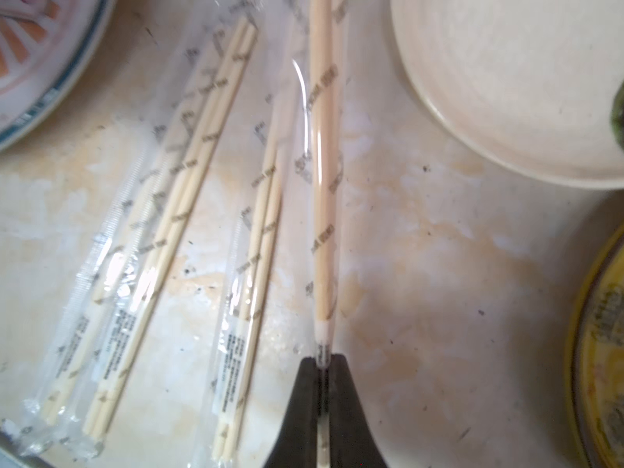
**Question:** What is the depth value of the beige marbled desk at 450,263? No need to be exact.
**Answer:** About 12 centimeters

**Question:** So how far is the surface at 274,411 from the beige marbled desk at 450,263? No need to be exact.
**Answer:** About 10 centimeters

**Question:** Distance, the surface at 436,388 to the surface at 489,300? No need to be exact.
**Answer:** About 4 centimeters

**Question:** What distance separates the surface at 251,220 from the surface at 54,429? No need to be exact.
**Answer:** About 14 centimeters

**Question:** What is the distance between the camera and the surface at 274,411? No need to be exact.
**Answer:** About 13 centimeters

